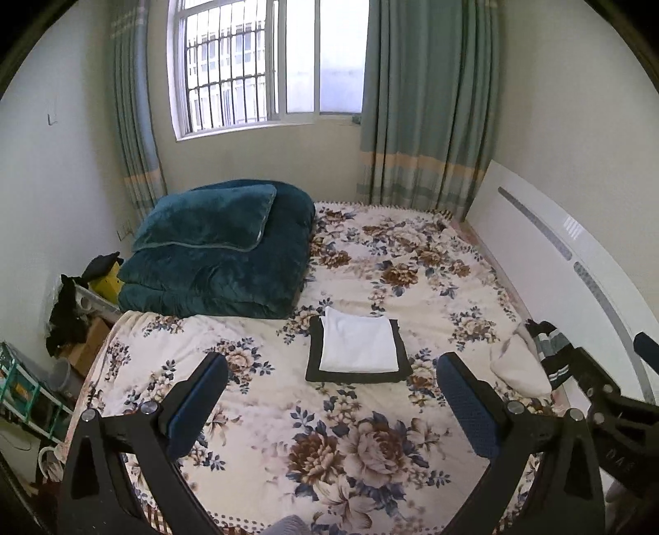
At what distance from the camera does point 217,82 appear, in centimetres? ~120.6cm
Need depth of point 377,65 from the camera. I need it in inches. ~37.2in
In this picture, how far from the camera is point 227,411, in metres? ~0.547m
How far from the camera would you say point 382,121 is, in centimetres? ~117.3cm
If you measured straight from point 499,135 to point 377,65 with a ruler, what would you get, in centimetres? ~79.2cm
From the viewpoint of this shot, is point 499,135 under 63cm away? No
